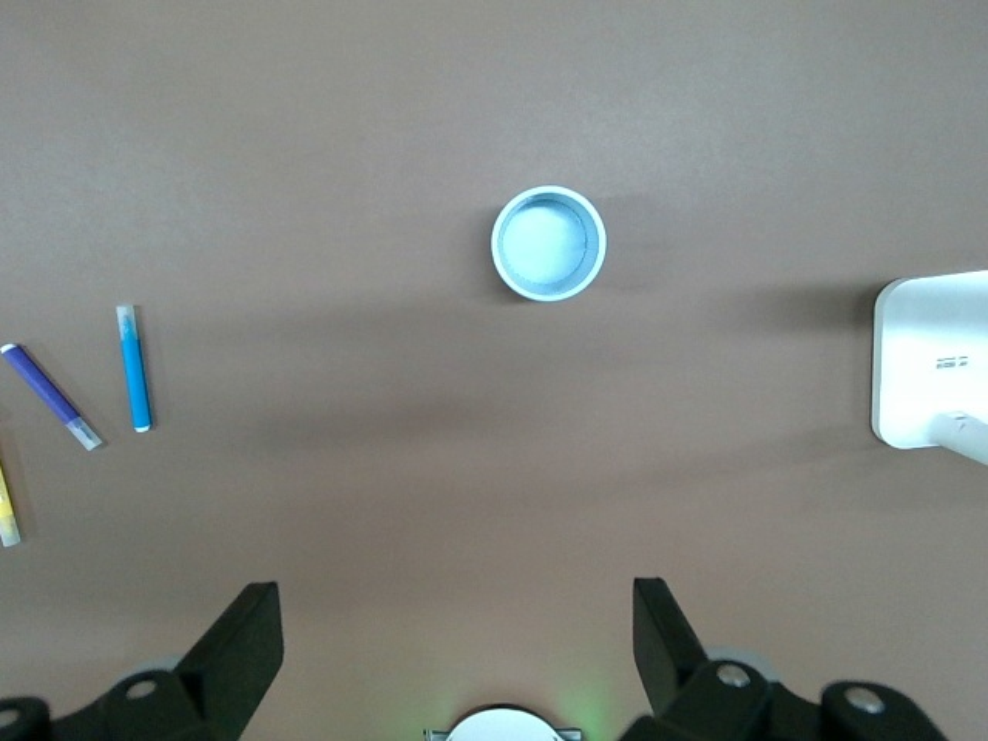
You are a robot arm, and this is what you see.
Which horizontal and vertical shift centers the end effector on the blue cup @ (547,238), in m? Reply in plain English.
You point straight at the blue cup @ (547,238) after moving 0.061 m right and 0.139 m up.

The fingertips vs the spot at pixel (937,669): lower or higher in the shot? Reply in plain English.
The fingertips are higher in the shot.

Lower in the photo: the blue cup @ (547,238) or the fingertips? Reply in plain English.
The fingertips are lower in the photo.

